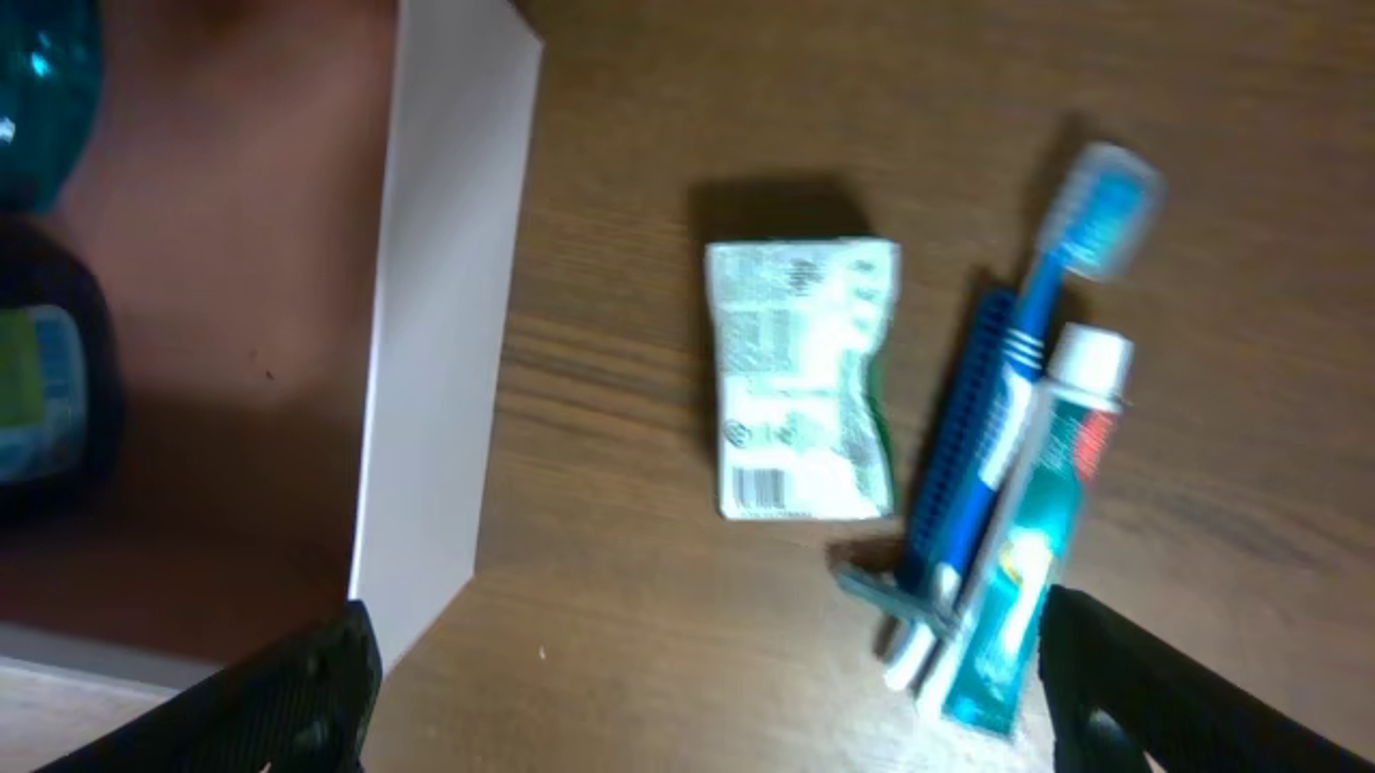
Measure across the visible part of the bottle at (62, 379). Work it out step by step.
True size ≈ 9.3 cm
Edge pixels: (62, 250), (62, 507)
Apparent size = 507 − 250 = 257 px
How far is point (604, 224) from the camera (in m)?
0.24
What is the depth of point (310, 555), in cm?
26.0
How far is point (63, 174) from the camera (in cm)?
24.1
